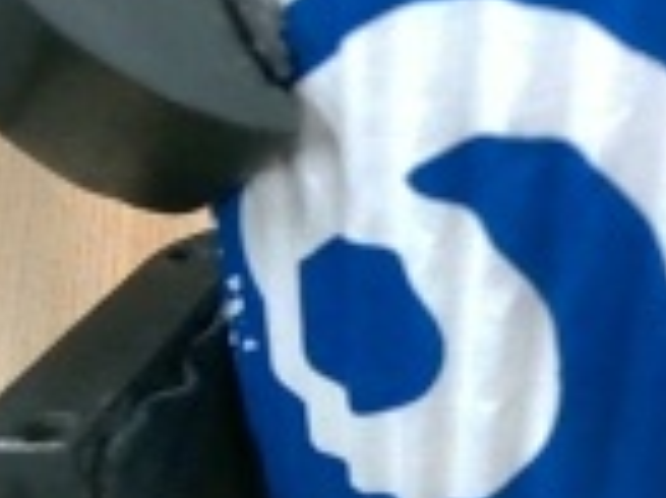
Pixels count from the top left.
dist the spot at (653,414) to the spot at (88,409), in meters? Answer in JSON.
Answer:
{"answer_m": 0.034}
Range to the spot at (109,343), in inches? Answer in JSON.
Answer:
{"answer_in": 3.0}
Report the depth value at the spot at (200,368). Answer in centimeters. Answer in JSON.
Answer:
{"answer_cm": 7.6}
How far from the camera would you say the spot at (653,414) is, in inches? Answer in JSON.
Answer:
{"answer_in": 1.9}
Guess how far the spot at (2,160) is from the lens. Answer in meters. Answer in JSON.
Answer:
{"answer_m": 0.219}
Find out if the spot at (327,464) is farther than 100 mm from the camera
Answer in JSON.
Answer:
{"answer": false}
